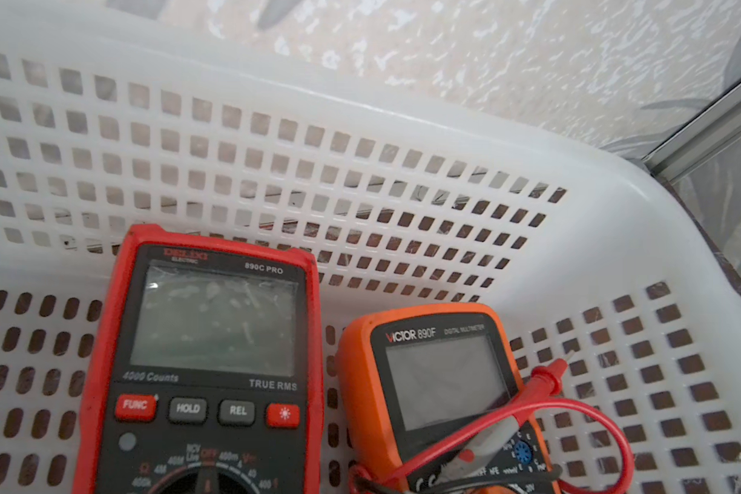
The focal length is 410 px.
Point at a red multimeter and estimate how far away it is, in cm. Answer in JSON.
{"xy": [202, 416], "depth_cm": 13.0}
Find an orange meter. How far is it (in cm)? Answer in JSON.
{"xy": [428, 371], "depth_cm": 17.2}
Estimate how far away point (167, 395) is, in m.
0.132
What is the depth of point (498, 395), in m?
0.178
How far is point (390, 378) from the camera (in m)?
0.164
